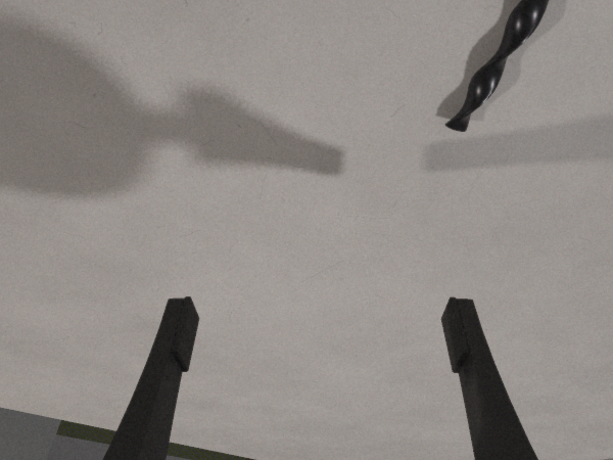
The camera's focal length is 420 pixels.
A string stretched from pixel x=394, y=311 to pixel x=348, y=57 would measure 15 centimetres.
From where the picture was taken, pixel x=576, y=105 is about 13 centimetres away.
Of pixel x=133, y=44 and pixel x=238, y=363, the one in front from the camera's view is pixel x=133, y=44.
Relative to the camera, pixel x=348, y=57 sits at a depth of 12 centimetres.
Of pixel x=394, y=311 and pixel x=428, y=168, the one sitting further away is pixel x=394, y=311.
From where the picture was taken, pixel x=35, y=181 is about 16 centimetres away.
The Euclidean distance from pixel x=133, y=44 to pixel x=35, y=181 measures 8 centimetres.
